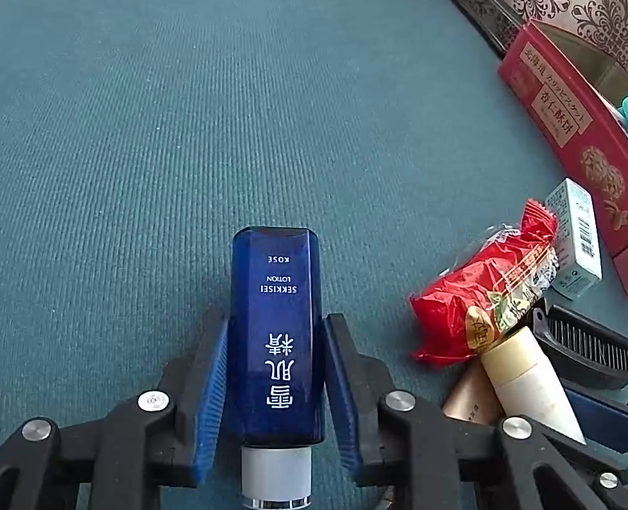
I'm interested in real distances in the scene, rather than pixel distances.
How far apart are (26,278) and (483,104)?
30.3cm

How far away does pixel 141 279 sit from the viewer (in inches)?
5.49

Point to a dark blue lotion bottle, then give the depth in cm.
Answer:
[276,329], 11.2 cm

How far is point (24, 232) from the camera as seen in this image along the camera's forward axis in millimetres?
134

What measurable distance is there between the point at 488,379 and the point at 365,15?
11.59 inches

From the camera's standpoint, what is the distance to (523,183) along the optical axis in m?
0.23

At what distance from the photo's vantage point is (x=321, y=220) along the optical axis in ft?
0.57

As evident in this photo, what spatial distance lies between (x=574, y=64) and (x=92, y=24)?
45.1 cm

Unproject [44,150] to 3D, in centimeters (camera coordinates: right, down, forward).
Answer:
(-13.2, -5.0, 15.6)

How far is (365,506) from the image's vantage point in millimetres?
117

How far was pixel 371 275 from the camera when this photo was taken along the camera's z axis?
0.17 metres

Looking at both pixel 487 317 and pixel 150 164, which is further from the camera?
pixel 150 164

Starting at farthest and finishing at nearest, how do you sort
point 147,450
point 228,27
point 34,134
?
1. point 228,27
2. point 34,134
3. point 147,450

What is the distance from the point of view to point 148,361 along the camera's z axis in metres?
0.12

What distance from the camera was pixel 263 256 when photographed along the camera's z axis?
120mm

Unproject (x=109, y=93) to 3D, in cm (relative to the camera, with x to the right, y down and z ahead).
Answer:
(-11.2, -8.9, 18.4)

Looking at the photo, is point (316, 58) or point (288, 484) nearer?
point (288, 484)

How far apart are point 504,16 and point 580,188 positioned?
1.009ft
